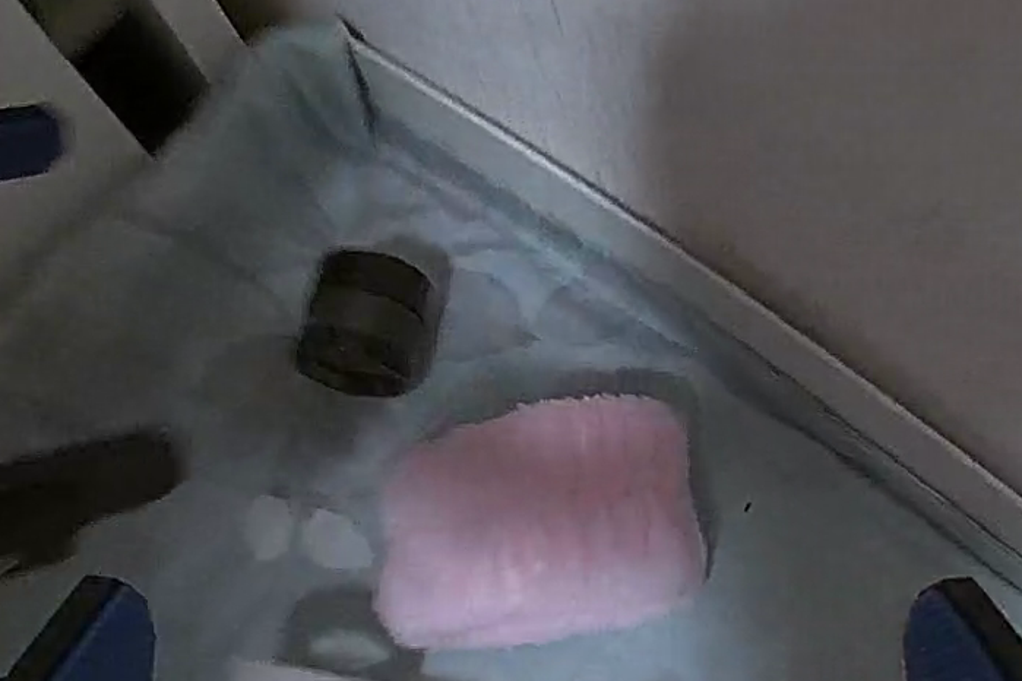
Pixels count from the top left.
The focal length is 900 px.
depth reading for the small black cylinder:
0.212 m
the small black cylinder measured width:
0.034 m
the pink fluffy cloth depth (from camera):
0.172 m
